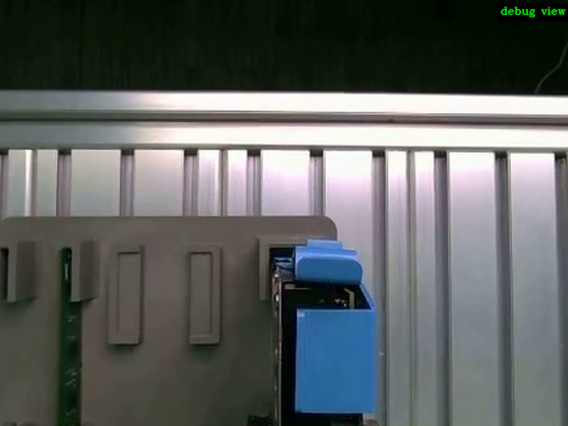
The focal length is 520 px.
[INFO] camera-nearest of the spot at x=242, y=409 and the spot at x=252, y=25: the spot at x=242, y=409
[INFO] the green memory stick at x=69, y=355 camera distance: 11 in
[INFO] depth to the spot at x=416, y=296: 13 in
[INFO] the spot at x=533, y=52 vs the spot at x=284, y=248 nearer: the spot at x=284, y=248
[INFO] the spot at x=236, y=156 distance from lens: 13 in
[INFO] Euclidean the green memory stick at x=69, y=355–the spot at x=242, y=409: 4 in
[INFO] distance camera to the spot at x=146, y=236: 12 in
